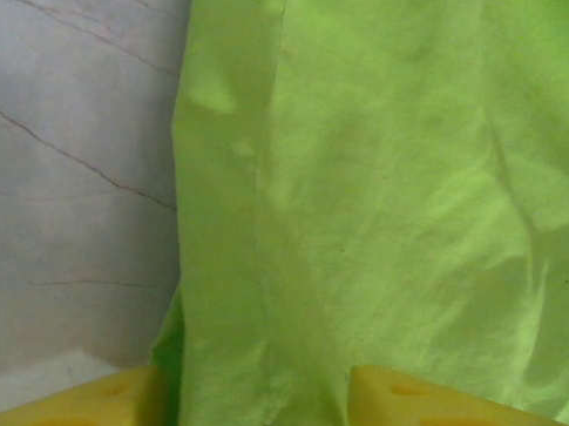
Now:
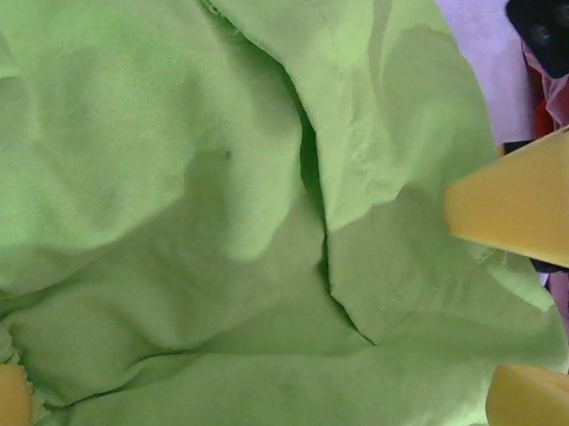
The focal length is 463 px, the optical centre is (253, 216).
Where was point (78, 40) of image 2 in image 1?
out of view
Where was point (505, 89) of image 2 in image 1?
out of view
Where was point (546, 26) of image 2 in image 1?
out of view
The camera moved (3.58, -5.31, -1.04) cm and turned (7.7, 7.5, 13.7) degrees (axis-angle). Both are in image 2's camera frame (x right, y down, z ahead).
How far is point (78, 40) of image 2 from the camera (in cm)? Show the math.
In image 1: out of view, so can't triangulate
Estimated depth ≈ 9.9 cm
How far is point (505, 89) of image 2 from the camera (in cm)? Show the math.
In image 1: out of view, so can't triangulate
Estimated depth ≈ 34.2 cm
